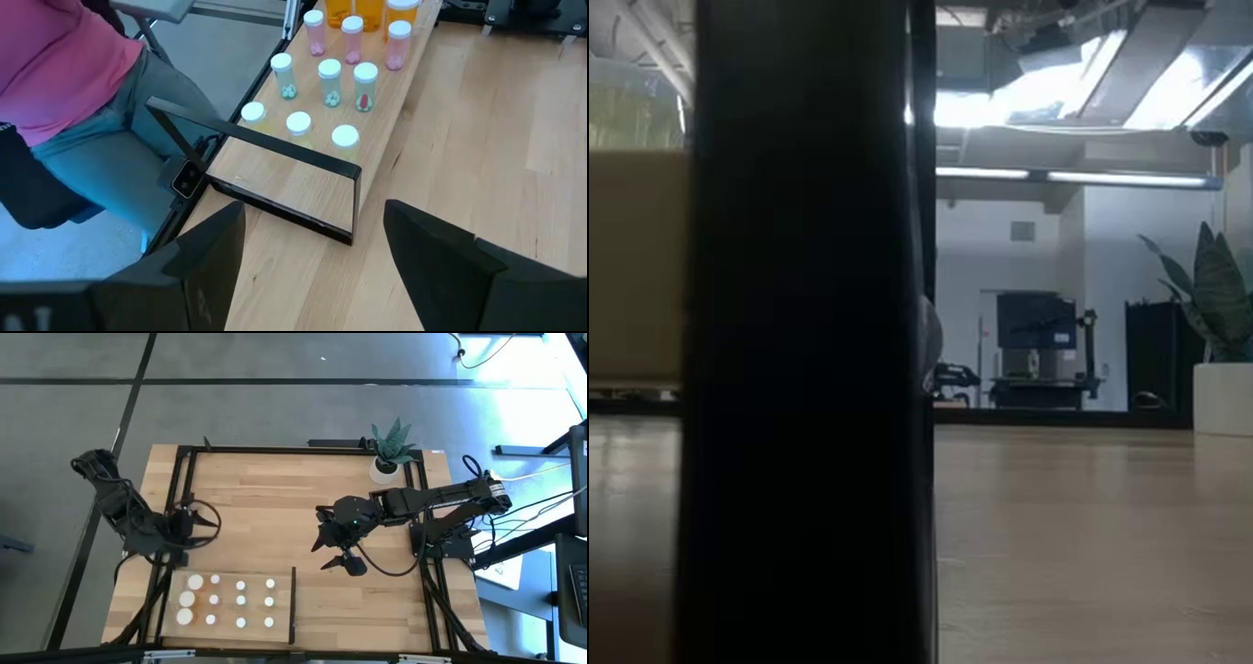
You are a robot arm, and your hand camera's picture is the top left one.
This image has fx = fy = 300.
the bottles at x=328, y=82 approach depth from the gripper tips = 275 millimetres.
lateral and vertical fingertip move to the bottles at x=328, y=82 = Right by 32 millimetres, up by 22 millimetres.
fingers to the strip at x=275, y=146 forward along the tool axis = 116 millimetres.
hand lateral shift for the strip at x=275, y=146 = Left by 24 millimetres.
